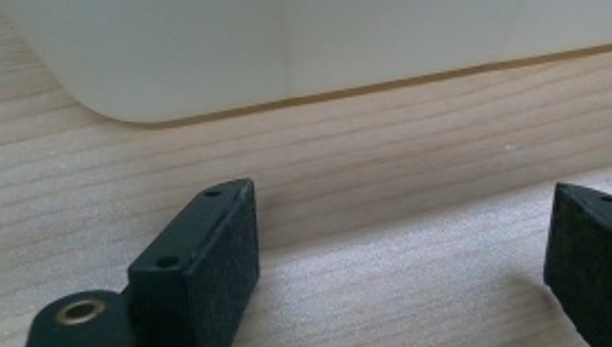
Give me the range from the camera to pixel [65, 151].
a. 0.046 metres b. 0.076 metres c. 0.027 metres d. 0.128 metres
d
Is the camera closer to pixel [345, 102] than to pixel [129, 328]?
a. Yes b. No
b
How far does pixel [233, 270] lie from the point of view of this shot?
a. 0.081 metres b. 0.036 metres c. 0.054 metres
a
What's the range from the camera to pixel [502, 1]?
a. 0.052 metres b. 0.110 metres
b
